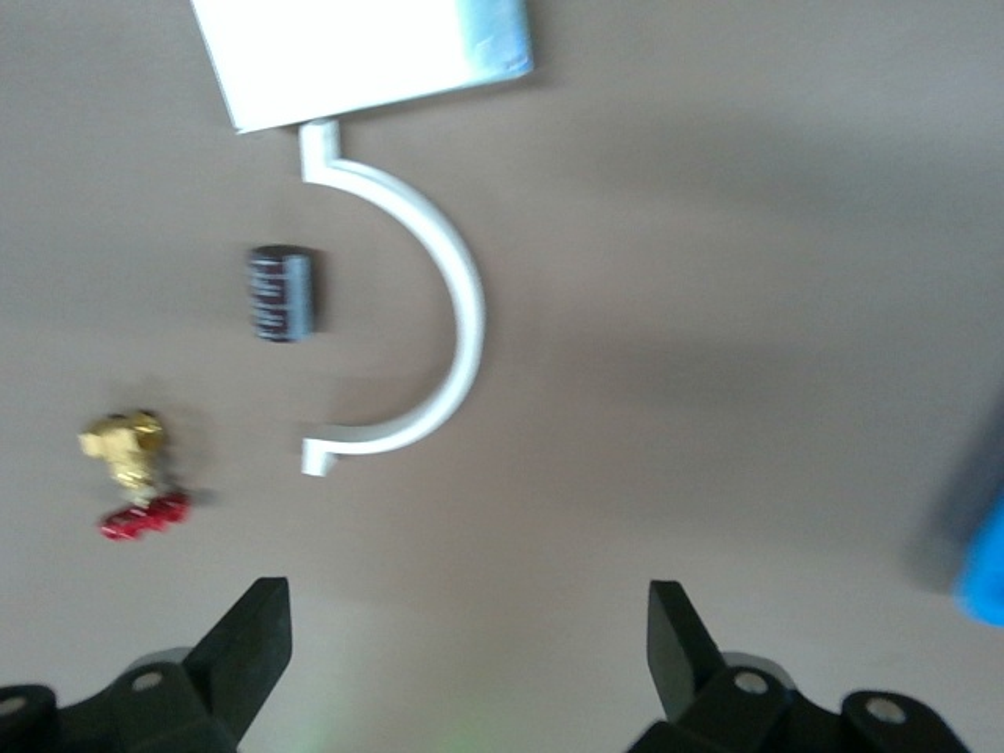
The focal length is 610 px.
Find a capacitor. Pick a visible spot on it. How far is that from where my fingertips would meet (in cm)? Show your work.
Where the fingertips would meet: at (468, 613), depth: about 16.4 cm
Capacitor: at (284, 295), depth: about 31.0 cm
Ahead = object depth - fingertip depth = 31.0 - 16.4 = 14.6 cm
Right of the fingertips: about -10.3 cm
Down from the fingertips: about -10.7 cm
Distance = sqrt(ahead^2 + right^2 + down^2) = sqrt(14.6^2 + (-10.3)^2 + (-10.7)^2) = 20.8 cm
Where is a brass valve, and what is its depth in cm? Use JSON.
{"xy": [129, 471], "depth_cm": 37.2}
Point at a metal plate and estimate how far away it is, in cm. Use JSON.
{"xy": [353, 55], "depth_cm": 24.8}
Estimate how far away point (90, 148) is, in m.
0.31
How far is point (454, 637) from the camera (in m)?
0.46
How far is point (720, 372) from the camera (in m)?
0.35
